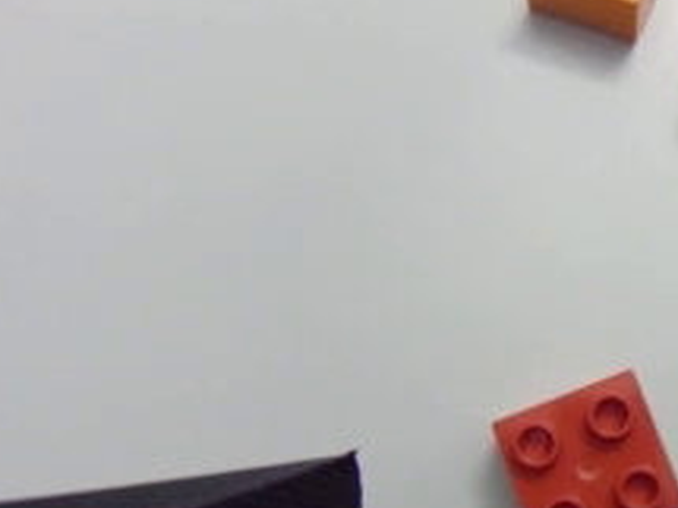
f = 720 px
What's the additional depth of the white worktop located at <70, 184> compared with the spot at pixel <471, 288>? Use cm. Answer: 5.6
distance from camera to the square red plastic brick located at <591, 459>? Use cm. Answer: 13.1
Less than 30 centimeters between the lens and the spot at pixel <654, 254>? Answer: Yes
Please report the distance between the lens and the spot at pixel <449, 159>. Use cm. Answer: 17.9
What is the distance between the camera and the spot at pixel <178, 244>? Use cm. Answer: 20.2
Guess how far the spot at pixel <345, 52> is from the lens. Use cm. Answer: 19.9
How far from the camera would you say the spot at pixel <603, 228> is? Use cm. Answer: 16.0
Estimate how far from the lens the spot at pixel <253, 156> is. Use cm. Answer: 20.0
